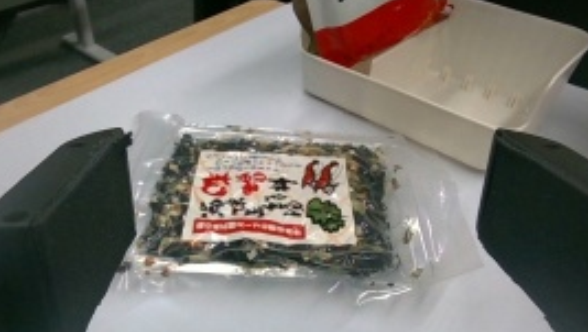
Operator: Work out how far the tray at (492, 82) is from the spot at pixel (351, 214).
[1] 25 cm
[2] 15 cm
Robot: 1
Operator: Quick check: how far is the spice packet at (269, 207) from the spot at pixel (139, 302)?
[1] 11 cm
[2] 7 cm
Robot: 1
Operator: What's the depth to the spot at pixel (461, 1)?
[1] 12 cm
[2] 48 cm
[3] 24 cm
Robot: 2
Operator: Give the range difference of the tray at (492, 82) relative to the spot at pixel (351, 214).
[1] 9 cm
[2] 15 cm
[3] 3 cm
[4] 5 cm
Robot: 2
Operator: What distance separates the spice packet at (269, 207) from the camera?
[1] 34 cm
[2] 75 cm
[3] 51 cm
Robot: 1
Operator: Between the spot at pixel (291, 78) and the spot at pixel (485, 36), what's the distance?
[1] 20 cm
[2] 12 cm
[3] 56 cm
[4] 33 cm
Robot: 1
Operator: Length of the straight line joining the spot at pixel (131, 302) and the spot at pixel (461, 1)?
[1] 41 cm
[2] 9 cm
[3] 19 cm
Robot: 1
